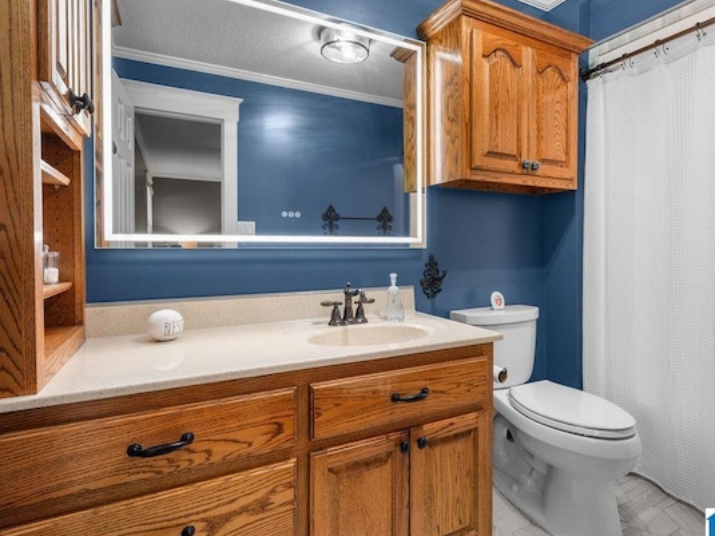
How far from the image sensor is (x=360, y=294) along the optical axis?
155 cm

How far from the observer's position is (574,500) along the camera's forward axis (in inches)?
59.6

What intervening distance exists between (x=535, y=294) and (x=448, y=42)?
1337 millimetres

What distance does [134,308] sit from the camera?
4.43ft

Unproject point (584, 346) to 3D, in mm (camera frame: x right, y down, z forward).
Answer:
(1140, 394, 1999)

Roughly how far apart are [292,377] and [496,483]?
1.38 metres

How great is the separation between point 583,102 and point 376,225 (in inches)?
50.2

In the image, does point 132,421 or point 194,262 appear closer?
point 132,421

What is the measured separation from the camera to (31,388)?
0.80 m

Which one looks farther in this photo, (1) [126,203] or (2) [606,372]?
(2) [606,372]

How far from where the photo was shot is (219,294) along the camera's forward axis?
4.86ft

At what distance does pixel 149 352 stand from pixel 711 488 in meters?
2.08

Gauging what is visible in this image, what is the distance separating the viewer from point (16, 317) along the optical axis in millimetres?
797

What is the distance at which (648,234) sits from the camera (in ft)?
5.73

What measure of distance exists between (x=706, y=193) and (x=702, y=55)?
0.54 m

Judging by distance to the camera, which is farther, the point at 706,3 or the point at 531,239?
the point at 531,239

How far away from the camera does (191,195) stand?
144cm

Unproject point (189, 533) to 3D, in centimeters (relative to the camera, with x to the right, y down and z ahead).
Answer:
(-36, 57, 90)

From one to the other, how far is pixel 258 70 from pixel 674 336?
1.98m

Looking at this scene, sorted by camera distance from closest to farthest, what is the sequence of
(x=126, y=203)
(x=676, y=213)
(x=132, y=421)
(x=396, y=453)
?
(x=132, y=421) < (x=396, y=453) < (x=126, y=203) < (x=676, y=213)

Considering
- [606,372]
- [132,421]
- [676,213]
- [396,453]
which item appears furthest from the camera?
[606,372]

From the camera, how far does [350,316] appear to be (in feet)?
5.05

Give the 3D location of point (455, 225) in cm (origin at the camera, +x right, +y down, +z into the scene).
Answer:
(47, -21, 193)
